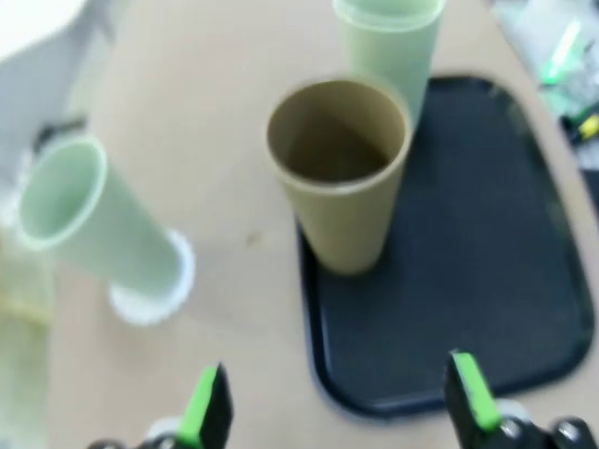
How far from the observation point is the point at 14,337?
484 millimetres

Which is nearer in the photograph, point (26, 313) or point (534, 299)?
point (534, 299)

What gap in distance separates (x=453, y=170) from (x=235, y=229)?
0.747ft

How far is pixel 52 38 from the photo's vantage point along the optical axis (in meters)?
0.725

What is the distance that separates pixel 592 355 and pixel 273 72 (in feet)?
1.568

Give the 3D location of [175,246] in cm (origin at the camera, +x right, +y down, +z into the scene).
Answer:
(-12.2, 2.1, 38.0)

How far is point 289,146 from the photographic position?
0.267 m

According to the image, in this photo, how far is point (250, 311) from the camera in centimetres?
35.6

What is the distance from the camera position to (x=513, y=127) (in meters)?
0.392

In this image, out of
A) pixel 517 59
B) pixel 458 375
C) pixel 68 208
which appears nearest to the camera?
pixel 458 375

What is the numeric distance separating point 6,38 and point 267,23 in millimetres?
788

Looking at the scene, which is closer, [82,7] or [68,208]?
[68,208]

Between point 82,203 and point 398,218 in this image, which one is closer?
point 82,203

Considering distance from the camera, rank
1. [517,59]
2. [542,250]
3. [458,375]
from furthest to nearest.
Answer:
[517,59], [542,250], [458,375]

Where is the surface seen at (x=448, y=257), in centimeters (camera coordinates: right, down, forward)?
(13.6, 3.0, 34.6)

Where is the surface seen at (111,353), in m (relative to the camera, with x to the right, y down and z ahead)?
(-0.190, 0.128, 0.357)

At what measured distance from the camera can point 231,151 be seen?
0.436 metres

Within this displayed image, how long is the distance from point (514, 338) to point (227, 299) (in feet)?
0.865

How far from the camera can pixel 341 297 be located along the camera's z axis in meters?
0.346

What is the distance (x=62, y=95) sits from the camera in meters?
1.060

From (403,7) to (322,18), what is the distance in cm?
24.6

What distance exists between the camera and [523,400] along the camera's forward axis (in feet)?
0.922

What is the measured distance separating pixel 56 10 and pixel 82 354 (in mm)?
848
